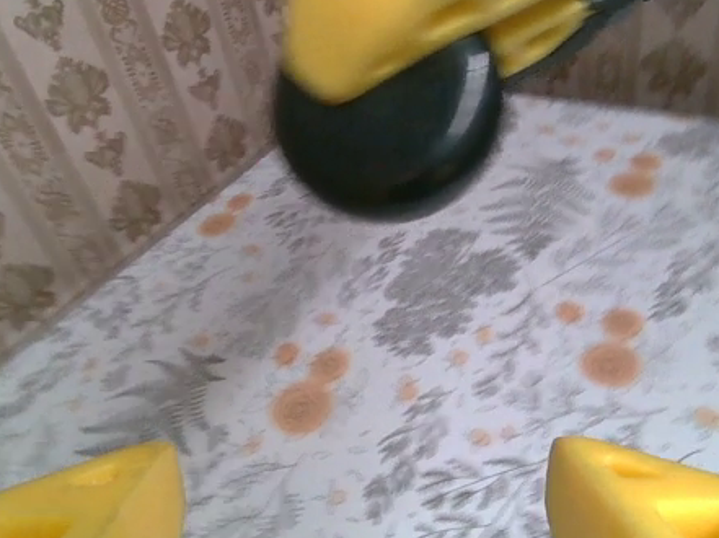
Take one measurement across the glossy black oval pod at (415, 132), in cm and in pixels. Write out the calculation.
True size: about 4.3 cm
Opposite edges: (285, 159), (501, 115)
Size in pixels = sqrt((501 - 285)^2 + (159 - 115)^2) = 220 px
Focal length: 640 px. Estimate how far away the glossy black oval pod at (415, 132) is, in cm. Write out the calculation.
Depth = focal length * true size / size in pixels = 640 * 4.3 / 220 = 12.5 cm
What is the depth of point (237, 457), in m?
0.44
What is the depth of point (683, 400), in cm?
40.8
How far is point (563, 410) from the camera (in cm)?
42.0
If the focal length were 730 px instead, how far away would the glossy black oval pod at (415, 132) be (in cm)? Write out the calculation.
Depth = focal length * true size / size in pixels = 730 * 4.3 / 220 = 14.3 cm
